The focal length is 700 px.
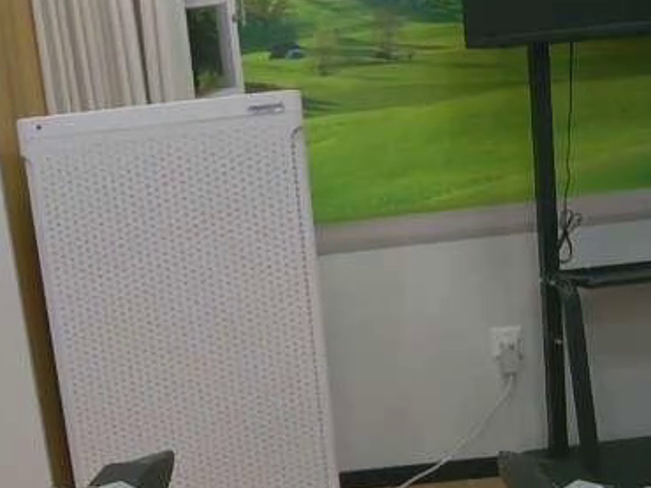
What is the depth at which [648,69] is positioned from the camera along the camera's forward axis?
6.288 feet

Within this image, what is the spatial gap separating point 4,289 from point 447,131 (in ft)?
3.888

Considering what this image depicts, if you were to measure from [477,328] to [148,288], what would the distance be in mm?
982

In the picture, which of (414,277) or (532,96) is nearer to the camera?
(532,96)

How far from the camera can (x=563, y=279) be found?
174.1 centimetres

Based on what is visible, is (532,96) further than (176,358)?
Yes

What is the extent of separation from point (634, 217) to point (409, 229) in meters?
0.624

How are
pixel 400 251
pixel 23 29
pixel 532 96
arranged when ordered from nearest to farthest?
pixel 23 29, pixel 532 96, pixel 400 251

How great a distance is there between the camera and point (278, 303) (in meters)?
1.399

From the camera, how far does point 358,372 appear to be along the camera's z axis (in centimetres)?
195.4

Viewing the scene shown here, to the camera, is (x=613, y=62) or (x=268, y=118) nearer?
(x=268, y=118)

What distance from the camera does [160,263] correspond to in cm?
138.4

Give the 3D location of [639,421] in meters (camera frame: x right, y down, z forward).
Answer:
(0.908, 0.516, 1.985)

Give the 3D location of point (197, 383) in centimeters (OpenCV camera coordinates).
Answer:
(-26.5, 28.8, 140.3)

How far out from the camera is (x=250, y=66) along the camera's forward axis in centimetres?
188.5

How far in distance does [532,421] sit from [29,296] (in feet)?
4.593

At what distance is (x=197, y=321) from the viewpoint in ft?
4.576

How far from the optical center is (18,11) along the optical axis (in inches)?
63.77

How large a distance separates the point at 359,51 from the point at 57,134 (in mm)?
866

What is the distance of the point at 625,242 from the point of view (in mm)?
1951

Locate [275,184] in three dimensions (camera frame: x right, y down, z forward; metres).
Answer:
(-0.101, -0.116, 1.384)

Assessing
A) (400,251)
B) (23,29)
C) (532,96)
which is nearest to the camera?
(23,29)

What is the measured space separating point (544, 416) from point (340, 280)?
711 millimetres
